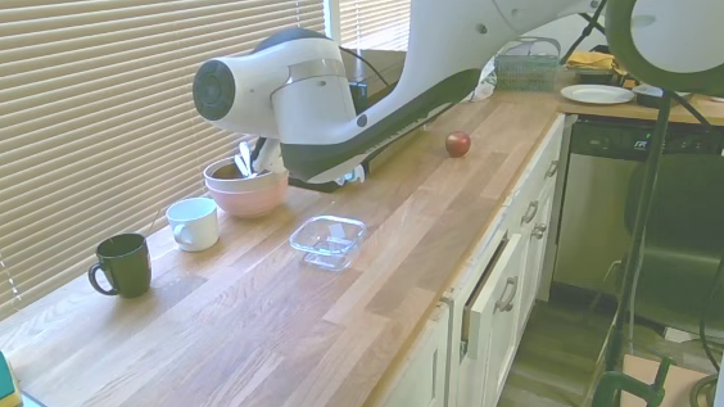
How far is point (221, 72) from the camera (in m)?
0.575
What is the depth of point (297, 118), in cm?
58.2
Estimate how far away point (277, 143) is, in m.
0.759
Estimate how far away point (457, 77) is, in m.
0.470
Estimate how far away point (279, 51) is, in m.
0.582
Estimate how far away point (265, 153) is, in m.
0.762
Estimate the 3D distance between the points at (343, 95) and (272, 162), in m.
0.224
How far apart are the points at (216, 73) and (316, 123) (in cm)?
12.8
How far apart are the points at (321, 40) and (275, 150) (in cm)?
22.3
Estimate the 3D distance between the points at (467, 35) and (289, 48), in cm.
22.1
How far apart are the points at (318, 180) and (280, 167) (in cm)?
22.1
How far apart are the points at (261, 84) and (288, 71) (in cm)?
3.4
